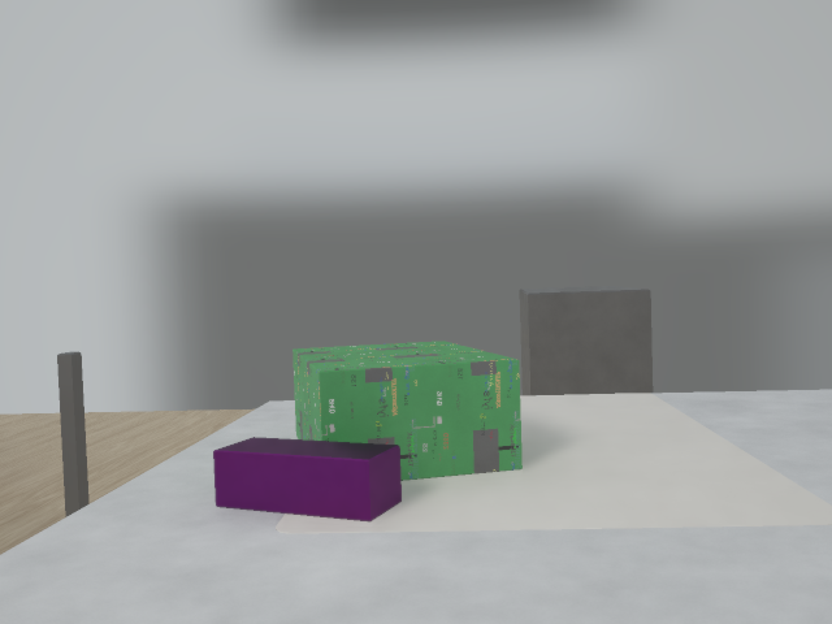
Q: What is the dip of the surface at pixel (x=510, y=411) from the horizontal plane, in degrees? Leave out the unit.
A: 90
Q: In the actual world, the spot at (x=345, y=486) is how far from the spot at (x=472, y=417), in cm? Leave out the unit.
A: 13
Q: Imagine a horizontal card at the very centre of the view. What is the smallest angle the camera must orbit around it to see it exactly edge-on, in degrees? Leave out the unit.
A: 2
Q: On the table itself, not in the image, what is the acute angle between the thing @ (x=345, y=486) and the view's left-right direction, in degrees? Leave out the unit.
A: 23
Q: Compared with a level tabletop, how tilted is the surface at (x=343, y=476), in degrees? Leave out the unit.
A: 90
